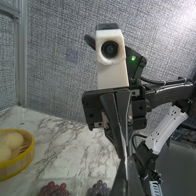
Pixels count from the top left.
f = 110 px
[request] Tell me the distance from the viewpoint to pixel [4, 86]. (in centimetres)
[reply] 70.1 centimetres.
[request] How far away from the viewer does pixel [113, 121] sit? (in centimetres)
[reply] 10.8 centimetres.
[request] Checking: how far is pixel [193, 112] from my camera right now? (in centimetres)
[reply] 31.9 centimetres.
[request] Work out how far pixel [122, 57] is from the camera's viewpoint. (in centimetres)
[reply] 12.8 centimetres.
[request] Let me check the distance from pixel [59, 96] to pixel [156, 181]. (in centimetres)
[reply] 68.8 centimetres.
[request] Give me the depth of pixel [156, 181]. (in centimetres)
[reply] 43.3 centimetres.
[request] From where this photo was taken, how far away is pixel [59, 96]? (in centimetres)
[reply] 76.8 centimetres.
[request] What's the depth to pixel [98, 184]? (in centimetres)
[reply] 35.2 centimetres.
